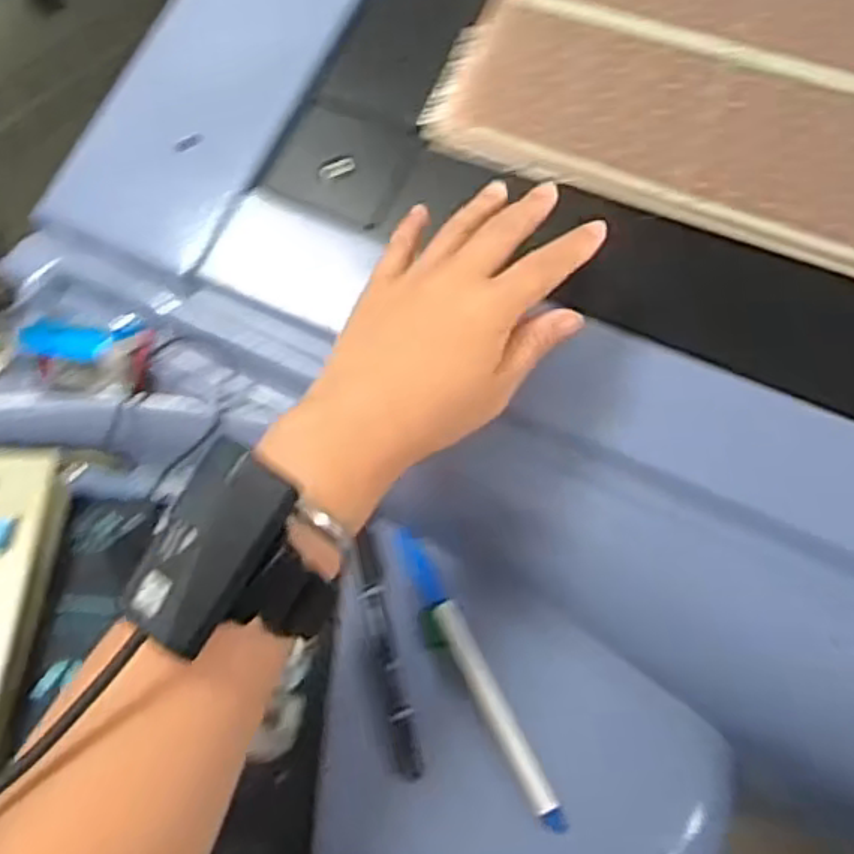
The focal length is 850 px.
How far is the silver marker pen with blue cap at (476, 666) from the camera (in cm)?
43.7
